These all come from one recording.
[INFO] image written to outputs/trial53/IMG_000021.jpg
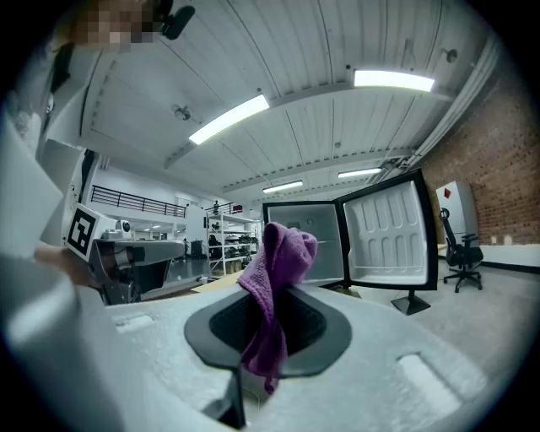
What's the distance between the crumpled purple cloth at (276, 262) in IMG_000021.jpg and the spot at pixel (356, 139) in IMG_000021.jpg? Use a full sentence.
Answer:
The real-world distance between the crumpled purple cloth at (276, 262) in IMG_000021.jpg and the spot at pixel (356, 139) in IMG_000021.jpg is approximately 3.08 meters.
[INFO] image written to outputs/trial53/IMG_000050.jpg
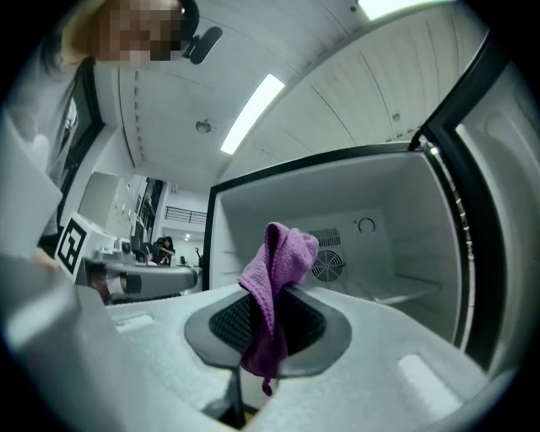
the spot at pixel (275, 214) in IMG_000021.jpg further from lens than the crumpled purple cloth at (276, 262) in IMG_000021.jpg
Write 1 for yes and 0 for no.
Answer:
1
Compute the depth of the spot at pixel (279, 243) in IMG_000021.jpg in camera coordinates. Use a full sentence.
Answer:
The spot at pixel (279, 243) in IMG_000021.jpg appears at a camera distance of 0.09 meters.
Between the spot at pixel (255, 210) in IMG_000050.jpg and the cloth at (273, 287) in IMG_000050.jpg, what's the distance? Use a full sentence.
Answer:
In the real scene, the spot at pixel (255, 210) in IMG_000050.jpg and the cloth at (273, 287) in IMG_000050.jpg are separated by 0.23 meters, point to point.
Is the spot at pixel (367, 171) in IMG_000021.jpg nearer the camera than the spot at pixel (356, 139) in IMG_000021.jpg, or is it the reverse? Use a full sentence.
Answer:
Of the two, the spot at pixel (367, 171) in IMG_000021.jpg and the spot at pixel (356, 139) in IMG_000021.jpg, the one nearest the camera is the spot at pixel (356, 139) in IMG_000021.jpg.
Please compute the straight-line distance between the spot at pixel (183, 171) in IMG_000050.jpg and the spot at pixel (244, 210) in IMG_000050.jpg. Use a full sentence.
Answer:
The Euclidean distance from the spot at pixel (183, 171) in IMG_000050.jpg to the spot at pixel (244, 210) in IMG_000050.jpg measures 2.88 meters.
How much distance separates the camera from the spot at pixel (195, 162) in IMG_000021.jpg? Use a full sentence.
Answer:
The spot at pixel (195, 162) in IMG_000021.jpg appears at a camera distance of 2.45 meters.
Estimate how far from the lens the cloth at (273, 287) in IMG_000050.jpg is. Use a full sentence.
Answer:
The depth of the cloth at (273, 287) in IMG_000050.jpg is 0.09 meters.
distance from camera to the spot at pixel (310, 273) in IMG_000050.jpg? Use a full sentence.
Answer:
From the lens, the spot at pixel (310, 273) in IMG_000050.jpg is about 0.32 meters away.
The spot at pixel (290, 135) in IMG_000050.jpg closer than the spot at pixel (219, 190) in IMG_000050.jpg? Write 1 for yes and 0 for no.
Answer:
0
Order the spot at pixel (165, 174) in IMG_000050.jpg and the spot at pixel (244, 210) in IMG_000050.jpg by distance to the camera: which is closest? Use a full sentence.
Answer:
Between the spot at pixel (165, 174) in IMG_000050.jpg and the spot at pixel (244, 210) in IMG_000050.jpg, the one more in the foreground is the spot at pixel (244, 210) in IMG_000050.jpg.
